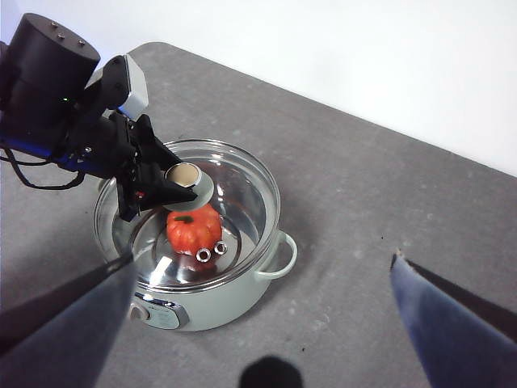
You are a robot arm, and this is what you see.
Prompt: The lid sideways from the fingers: how far? A rough figure will do.
Response: 30 millimeters to the left, approximately.

Prompt: The pot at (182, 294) sideways from the fingers: how far? A rough figure will do.
Response: 93 millimeters to the left, approximately.

Prompt: The pumpkin sideways from the fingers: how far? A rough figure will do.
Response: 97 millimeters to the left, approximately.

